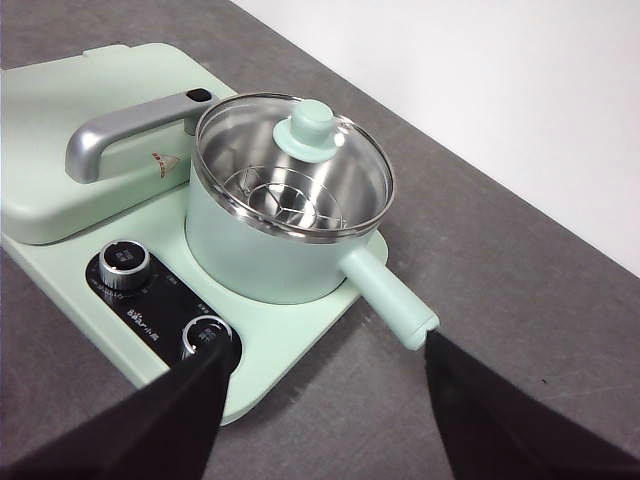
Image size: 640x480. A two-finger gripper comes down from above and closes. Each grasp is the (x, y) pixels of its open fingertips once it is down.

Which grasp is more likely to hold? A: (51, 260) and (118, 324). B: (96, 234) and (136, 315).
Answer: B

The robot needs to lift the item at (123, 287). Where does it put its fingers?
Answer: [[95, 241], [154, 301]]

